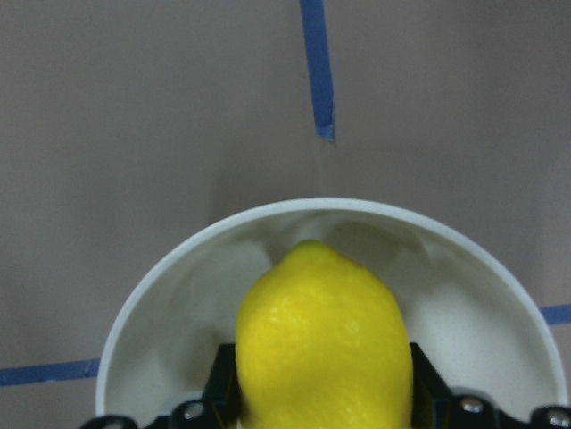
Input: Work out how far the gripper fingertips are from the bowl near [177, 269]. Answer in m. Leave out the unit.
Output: 0.068
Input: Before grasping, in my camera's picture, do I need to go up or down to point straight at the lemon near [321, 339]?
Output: up
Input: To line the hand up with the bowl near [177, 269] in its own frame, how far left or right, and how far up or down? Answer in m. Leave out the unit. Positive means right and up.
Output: (-0.057, 0.034)
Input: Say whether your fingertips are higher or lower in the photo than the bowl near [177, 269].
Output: lower
